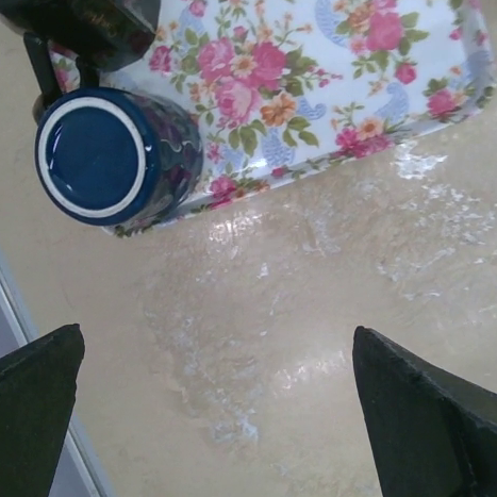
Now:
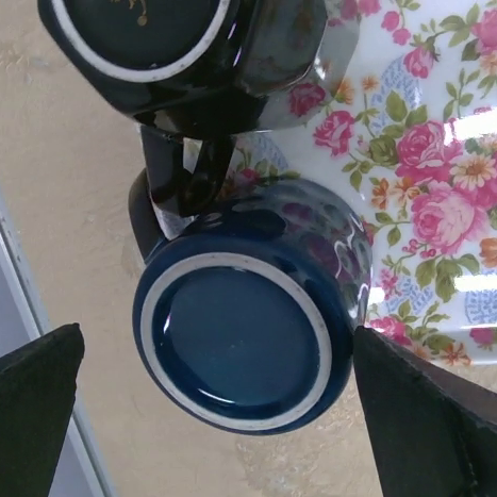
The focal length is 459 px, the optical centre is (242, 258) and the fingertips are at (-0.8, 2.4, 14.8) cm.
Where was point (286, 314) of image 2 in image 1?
[121, 133]
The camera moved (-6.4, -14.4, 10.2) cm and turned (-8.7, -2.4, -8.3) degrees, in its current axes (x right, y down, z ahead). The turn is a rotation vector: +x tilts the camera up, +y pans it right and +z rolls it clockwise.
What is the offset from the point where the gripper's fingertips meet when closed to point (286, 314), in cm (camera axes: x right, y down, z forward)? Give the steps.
In image 1: (121, 133)
Lens distortion: small
Without the rotation = (121, 133) rotated by (8.7, 2.4, 8.3) degrees = (160, 40)
Shift in y = 40 - 314 = -274 px
Pixels from centre = 40 - 258 = -218 px
Depth = (focal length * move down - pixels from centre * move ahead) / shift = (459 * (-14.4) - (-218) * 10.2) / (-274) = (-6609.6 - (-2223.6)) / (-274) = -4386 / (-274) = 16.0 cm
Right of the camera = (x - centre x) * depth / focal length = (286 - 242) * 16.0 / 459 = 1.5 cm
Down from the camera = (y - centre y) * depth / focal length = (314 - 258) * 16.0 / 459 = 2.0 cm
Offset = (right, down, depth) - fingertips = (1.5, 2.0, 16.0) - (-0.8, 2.4, 14.8) = (2.3, -0.4, 1.2) cm
If I closed now, would that point be between the fingertips? maybe
